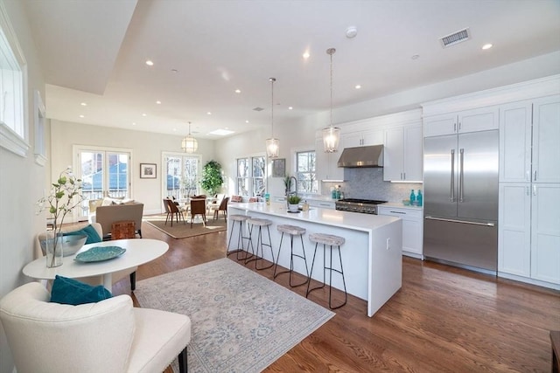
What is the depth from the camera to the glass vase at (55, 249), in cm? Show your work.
Opposite edges: (54, 230), (54, 267)
Actual size across the view ≈ 27.9 cm
Apparent size = 267 - 230 = 37 px
Focal length ≈ 230 px
Depth = focal length * actual size / apparent size = 230 * 27.9 / 37 = 173.4 cm
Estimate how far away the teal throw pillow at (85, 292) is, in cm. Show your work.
Opposite edges: (52, 284), (112, 296)
Actual size across the view ≈ 32.1 cm
Apparent size = sqrt((112 - 52)^2 + (296 - 284)^2) = 61 px
Depth = focal length * actual size / apparent size = 230 * 32.1 / 61 = 121.0 cm
